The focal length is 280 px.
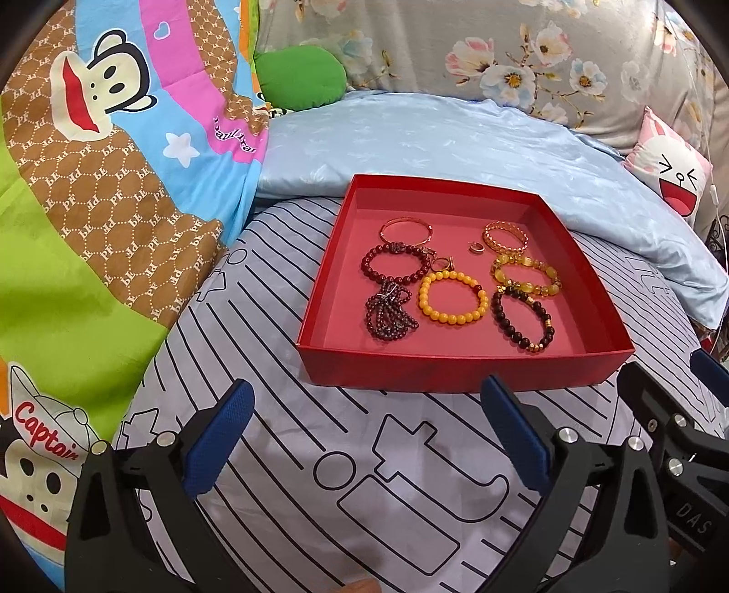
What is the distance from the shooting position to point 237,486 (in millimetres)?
133

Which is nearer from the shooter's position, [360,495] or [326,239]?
[360,495]

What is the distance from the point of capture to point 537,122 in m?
0.705

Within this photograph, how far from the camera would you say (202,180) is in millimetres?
324

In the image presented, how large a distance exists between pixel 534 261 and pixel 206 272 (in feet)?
1.202

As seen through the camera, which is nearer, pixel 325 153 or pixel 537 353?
pixel 537 353

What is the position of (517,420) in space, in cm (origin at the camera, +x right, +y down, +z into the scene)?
(5.0, 4.1, 7.6)

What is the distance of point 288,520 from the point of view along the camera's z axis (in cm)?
12.1

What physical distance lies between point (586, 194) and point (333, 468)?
539 mm

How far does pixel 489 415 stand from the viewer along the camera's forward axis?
0.098 metres

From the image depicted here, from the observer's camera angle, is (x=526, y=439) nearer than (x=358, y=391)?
Yes

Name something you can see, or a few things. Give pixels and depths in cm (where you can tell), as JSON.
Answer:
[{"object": "grey sheet", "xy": [281, 455], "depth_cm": 15.1}, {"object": "cartoon-monkey blanket", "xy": [90, 191]}, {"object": "green cushion", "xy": [297, 75], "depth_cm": 66.8}, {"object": "pale blue quilt", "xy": [455, 151], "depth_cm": 41.9}]

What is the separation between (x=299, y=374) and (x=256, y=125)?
0.533 m

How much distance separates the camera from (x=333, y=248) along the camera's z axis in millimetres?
228

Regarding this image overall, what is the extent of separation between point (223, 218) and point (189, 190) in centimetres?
7.4

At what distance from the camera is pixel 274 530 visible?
11.6 cm

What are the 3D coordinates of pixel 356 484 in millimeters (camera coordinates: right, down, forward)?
(-5, 111, 139)

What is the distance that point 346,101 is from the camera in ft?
2.478
